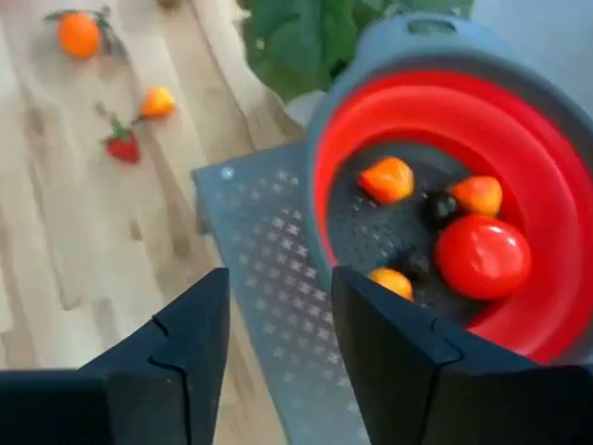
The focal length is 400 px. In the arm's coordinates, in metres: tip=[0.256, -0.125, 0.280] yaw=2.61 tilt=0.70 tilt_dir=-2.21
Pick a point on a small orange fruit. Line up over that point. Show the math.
Small orange fruit: at (386, 179)
Going straight down, the gripper lands at: (244, 331)
Gap right in the picture ≈ 0.091 m
Gap up in the picture ≈ 0.096 m
Picture right, in the arm's axes = (cos(yaw), sin(yaw)) = (cos(2.61), sin(2.61)) = (-0.862, 0.507)
Picture up, in the arm's axes = (-sin(yaw), cos(yaw)) = (-0.507, -0.862)
Move = gap right × picture right + gap up × picture up = 0.091 × (-0.862, 0.507) + 0.096 × (-0.507, -0.862) = (-0.127, -0.037) m
Goal = tip + move = (0.256, -0.125) + (-0.127, -0.037) = (0.129, -0.162) m
Length of the move = √((-0.127)² + (-0.037)²) = 0.132 m
Already lined up (within 0.02 m)? 0.132 ≥ 0.02, so no
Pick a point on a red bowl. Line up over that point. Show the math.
Red bowl: at (441, 109)
Going straight down, the gripper lands at: (244, 331)
Gap right in the picture ≈ 0.128 m
Gap up in the picture ≈ 0.141 m
Picture right, in the arm's axes = (cos(yaw), sin(yaw)) = (cos(2.61), sin(2.61)) = (-0.862, 0.507)
Picture up, in the arm's axes = (-sin(yaw), cos(yaw)) = (-0.507, -0.862)
Move = gap right × picture right + gap up × picture up = 0.128 × (-0.862, 0.507) + 0.141 × (-0.507, -0.862) = (-0.182, -0.057) m
Goal = tip + move = (0.256, -0.125) + (-0.182, -0.057) = (0.074, -0.182) m
Length of the move = √((-0.182)² + (-0.057)²) = 0.191 m
Already lined up (within 0.02 m)? 0.191 ≥ 0.02, so no
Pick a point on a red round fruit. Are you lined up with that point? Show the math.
Red round fruit: at (482, 251)
Going straight down, the gripper lands at: (244, 331)
Gap right in the picture ≈ 0.143 m
Gap up in the picture ≈ 0.046 m
Picture right, in the arm's axes = (cos(yaw), sin(yaw)) = (cos(2.61), sin(2.61)) = (-0.862, 0.507)
Picture up, in the arm's axes = (-sin(yaw), cos(yaw)) = (-0.507, -0.862)
Move = gap right × picture right + gap up × picture up = 0.143 × (-0.862, 0.507) + 0.046 × (-0.507, -0.862) = (-0.147, 0.033) m
Goal = tip + move = (0.256, -0.125) + (-0.147, 0.033) = (0.109, -0.092) m
Length of the move = √((-0.147)² + 0.033²) = 0.151 m
Lined up (within 0.02 m)? 0.151 ≥ 0.02, so no
